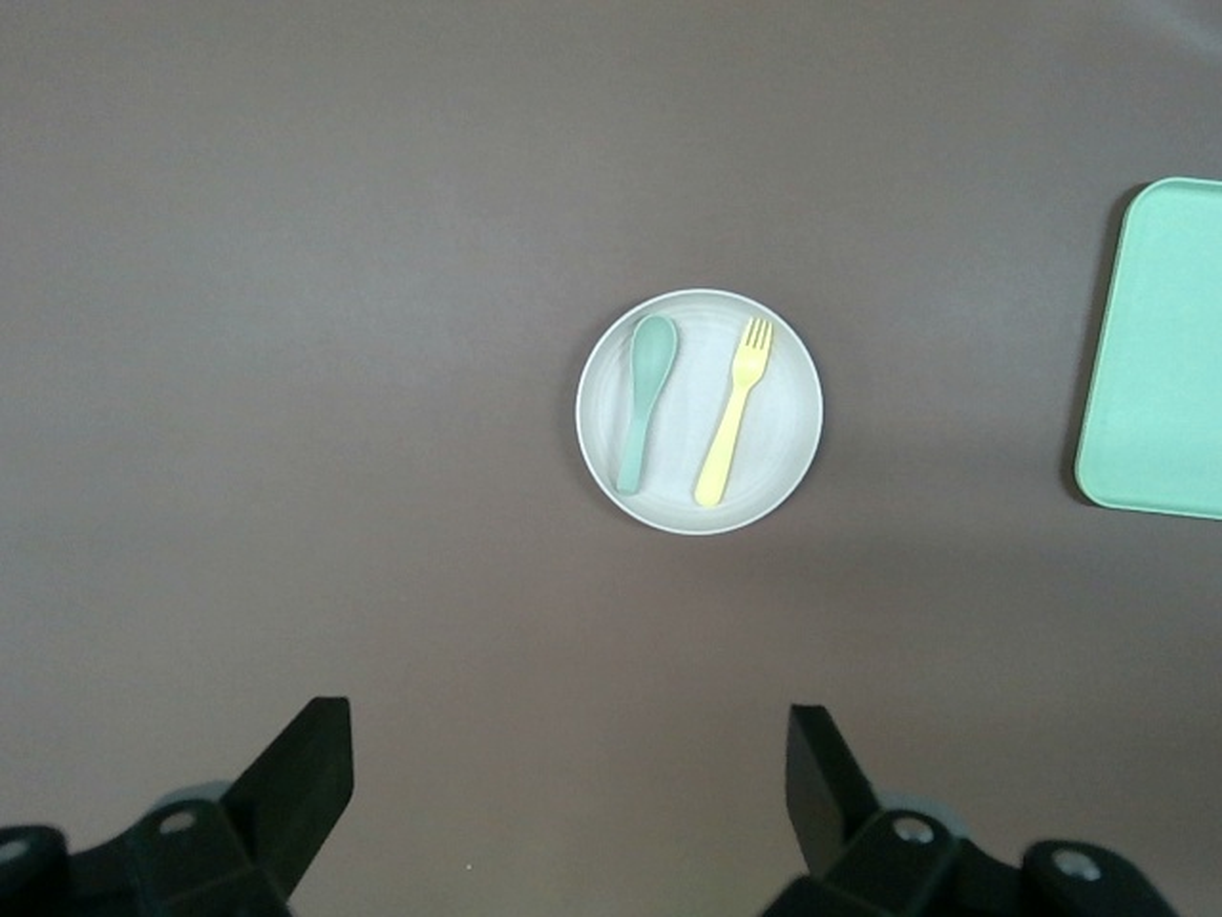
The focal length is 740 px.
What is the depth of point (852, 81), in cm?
58.5
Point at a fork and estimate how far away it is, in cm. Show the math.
Pixel: (734, 413)
Edge pixels: (702, 506), (764, 319)
Span in pixels = √((764 - 702)² + (506 - 319)²) = 197 px
Physical span ≈ 16.3 cm
Distance = focal length × physical span / span in pixels = 740 × 16.3 / 197 = 61.2 cm
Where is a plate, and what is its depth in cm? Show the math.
Pixel: (774, 440)
Edge pixels: (611, 500), (786, 324)
Span in pixels = √((786 - 611)² + (500 - 324)²) = 248 px
Physical span ≈ 20.5 cm
Distance = focal length × physical span / span in pixels = 740 × 20.5 / 248 = 61.2 cm
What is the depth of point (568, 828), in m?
0.674
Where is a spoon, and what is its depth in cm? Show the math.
Pixel: (648, 398)
Edge pixels: (638, 487), (657, 316)
Span in pixels = √((657 - 638)² + (487 - 316)²) = 172 px
Physical span ≈ 14.3 cm
Distance = focal length × physical span / span in pixels = 740 × 14.3 / 172 = 61.5 cm
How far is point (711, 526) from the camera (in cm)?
62.6
